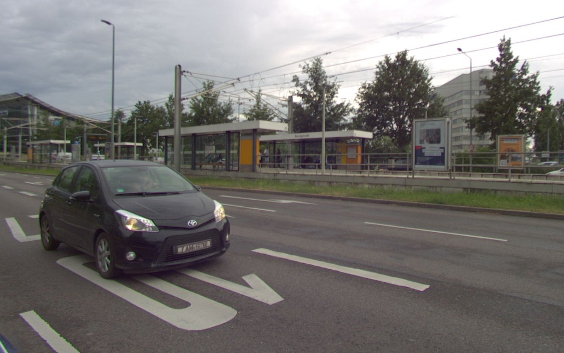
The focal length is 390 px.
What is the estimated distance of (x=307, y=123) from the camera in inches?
1905

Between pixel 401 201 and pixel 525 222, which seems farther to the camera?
pixel 401 201

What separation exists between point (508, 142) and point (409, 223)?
15882 millimetres

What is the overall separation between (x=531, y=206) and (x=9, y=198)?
19307 mm

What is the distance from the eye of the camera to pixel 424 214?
1018cm

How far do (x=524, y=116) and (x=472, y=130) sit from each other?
455 centimetres

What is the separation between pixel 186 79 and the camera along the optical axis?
84.5 feet

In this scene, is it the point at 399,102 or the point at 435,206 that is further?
the point at 399,102

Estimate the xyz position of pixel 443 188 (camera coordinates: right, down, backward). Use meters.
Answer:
(5.70, 0.43, -13.26)

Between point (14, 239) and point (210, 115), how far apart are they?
5402cm

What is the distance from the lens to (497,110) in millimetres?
32195

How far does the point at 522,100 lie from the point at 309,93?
73.7 feet

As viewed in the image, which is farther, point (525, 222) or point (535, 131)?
point (535, 131)

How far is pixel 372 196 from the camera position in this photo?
13324 mm

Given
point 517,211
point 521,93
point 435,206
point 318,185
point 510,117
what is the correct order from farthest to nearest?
point 510,117, point 521,93, point 318,185, point 435,206, point 517,211

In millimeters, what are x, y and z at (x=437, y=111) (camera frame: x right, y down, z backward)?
(15813, -6393, -37889)

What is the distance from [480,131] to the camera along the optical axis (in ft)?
110

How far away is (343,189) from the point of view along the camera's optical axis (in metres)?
15.8

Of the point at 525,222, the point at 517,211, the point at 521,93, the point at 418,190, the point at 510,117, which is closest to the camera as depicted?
the point at 525,222

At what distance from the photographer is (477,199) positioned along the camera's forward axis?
1107cm

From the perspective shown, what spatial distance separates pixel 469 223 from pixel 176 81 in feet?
68.1

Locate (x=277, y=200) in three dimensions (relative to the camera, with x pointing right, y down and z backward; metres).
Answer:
(-0.13, 0.84, -14.18)

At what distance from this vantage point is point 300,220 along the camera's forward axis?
9501 millimetres
